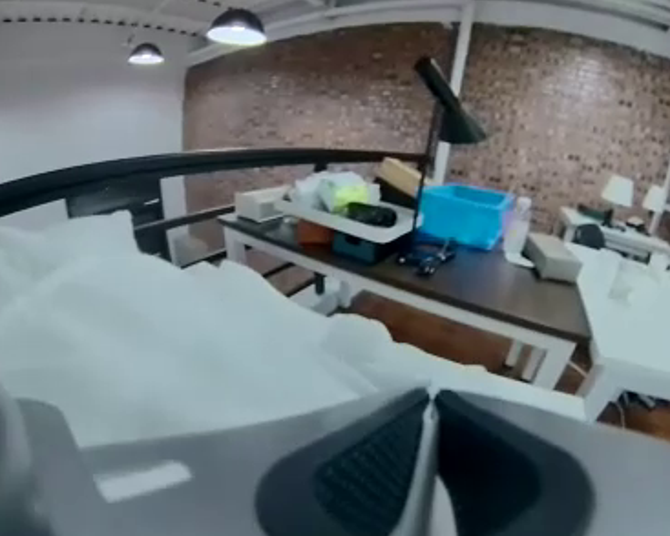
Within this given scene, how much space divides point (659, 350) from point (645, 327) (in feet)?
0.300

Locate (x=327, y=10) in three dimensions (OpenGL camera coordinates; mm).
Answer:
(-330, 2974, -2591)

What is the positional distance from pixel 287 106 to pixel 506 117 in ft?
9.367

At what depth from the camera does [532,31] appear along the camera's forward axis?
152.6 cm

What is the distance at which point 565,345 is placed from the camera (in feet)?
1.386

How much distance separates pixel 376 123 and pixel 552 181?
1.951 metres

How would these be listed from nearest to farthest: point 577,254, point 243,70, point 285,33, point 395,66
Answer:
point 577,254 → point 395,66 → point 285,33 → point 243,70

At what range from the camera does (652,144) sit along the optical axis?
3.737 ft

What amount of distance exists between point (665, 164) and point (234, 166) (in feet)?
10.190

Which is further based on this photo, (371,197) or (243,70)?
(243,70)

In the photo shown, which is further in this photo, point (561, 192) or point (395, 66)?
point (395, 66)

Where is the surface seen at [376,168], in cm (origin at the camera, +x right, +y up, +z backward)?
(42.7, 111.0, -295.8)

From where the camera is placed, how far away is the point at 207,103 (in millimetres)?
4833

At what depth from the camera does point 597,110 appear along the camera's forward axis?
139.0 cm

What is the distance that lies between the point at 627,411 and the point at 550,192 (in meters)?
1.912

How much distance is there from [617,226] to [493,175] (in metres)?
1.245

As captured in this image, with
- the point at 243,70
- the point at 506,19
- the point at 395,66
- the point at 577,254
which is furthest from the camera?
the point at 243,70

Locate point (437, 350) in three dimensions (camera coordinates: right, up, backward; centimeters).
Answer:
(55.1, -47.9, -144.1)

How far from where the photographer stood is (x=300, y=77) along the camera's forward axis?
3.313m

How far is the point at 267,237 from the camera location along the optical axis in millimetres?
893

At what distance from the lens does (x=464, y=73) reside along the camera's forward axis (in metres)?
2.065

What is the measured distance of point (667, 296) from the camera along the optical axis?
17.20 inches
